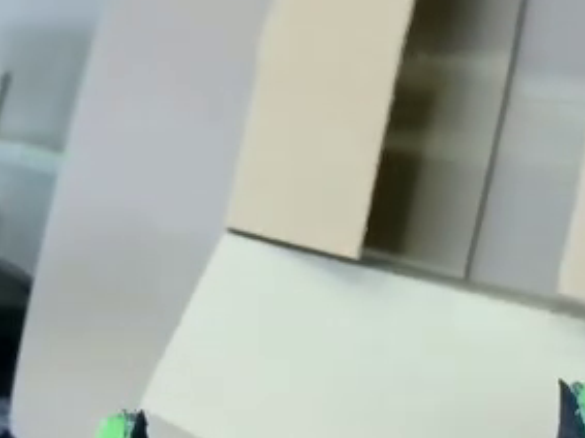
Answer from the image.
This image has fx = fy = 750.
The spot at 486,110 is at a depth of 442 millimetres.
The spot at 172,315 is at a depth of 534 millimetres.
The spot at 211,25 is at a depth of 562 millimetres.
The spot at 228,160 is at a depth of 534 millimetres.
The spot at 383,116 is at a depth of 371 millimetres.
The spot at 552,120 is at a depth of 423 millimetres.
